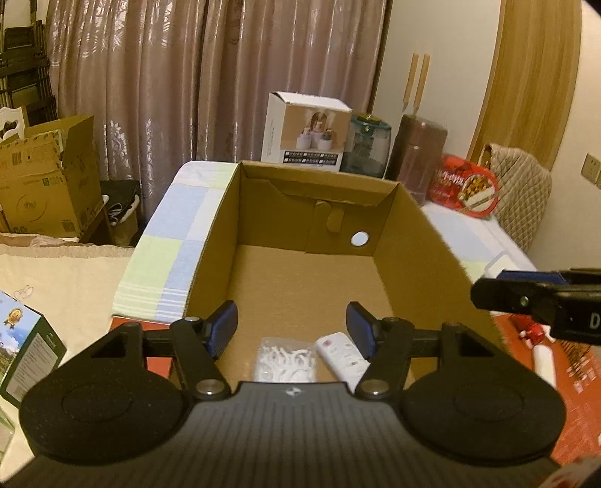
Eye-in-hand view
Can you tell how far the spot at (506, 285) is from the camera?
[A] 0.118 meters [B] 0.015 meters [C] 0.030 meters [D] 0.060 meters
[A]
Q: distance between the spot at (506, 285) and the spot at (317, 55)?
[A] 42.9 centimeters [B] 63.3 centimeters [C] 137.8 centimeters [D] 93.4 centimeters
[C]
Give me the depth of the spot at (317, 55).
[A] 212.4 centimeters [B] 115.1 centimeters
[B]
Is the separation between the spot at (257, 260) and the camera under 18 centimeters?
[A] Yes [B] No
[B]
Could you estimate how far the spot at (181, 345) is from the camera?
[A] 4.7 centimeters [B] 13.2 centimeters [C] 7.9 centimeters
[C]
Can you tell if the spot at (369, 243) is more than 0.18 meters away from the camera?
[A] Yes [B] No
[A]
